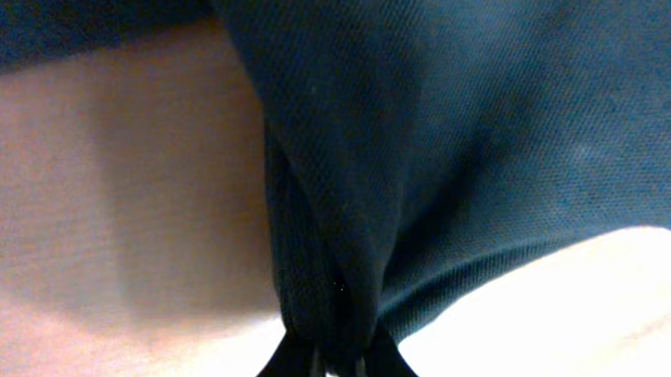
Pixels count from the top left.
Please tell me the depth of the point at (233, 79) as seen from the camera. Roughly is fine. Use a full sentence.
From where the picture was taken, the point at (233, 79) is about 0.08 m away.
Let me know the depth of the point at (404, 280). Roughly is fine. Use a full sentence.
The distance from the camera to the point at (404, 280) is 0.10 m.
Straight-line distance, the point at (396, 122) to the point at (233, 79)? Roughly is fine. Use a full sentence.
In the real scene, the point at (396, 122) and the point at (233, 79) are separated by 0.04 m, point to point.
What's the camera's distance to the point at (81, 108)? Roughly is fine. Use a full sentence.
Judging by eye, the point at (81, 108) is 0.08 m from the camera.
